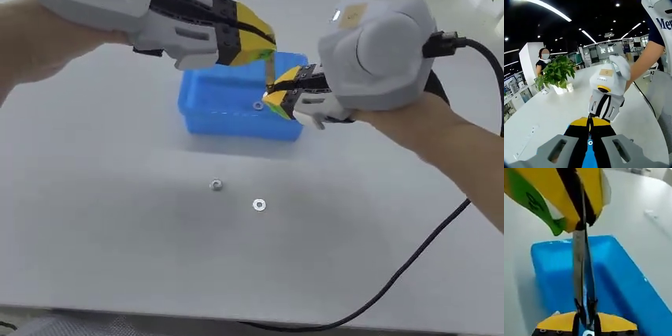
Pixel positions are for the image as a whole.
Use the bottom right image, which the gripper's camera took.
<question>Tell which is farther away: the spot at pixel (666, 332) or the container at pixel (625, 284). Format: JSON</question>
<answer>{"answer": "container at pixel (625, 284)"}</answer>
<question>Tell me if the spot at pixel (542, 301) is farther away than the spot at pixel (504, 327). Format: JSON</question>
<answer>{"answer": true}</answer>
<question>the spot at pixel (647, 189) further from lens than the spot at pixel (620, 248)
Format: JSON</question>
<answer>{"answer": true}</answer>
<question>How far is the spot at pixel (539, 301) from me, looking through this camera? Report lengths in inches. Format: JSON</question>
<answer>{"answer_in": 7.6}</answer>
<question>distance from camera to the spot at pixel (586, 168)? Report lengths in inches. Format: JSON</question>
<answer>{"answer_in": 2.4}</answer>
